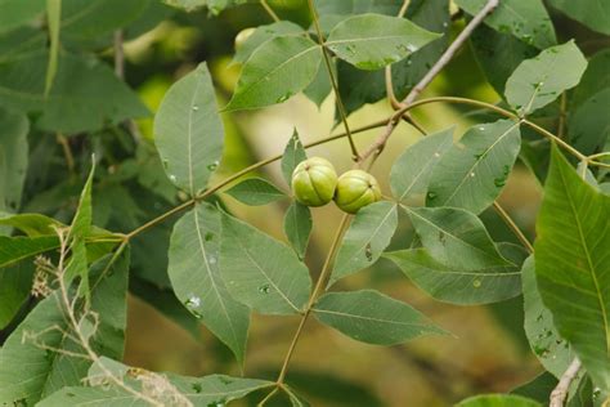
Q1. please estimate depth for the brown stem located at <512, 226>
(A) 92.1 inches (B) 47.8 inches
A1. B

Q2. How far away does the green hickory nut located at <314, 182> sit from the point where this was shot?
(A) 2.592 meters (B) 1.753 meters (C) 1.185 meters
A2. C

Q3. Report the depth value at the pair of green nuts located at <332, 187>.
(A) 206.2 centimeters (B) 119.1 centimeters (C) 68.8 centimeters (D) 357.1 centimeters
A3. B

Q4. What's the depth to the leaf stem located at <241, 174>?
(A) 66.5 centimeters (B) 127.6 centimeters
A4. B

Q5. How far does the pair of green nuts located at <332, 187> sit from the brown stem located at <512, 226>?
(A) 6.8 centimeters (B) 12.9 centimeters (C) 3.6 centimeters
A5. B

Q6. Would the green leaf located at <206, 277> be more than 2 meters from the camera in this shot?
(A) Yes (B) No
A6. B

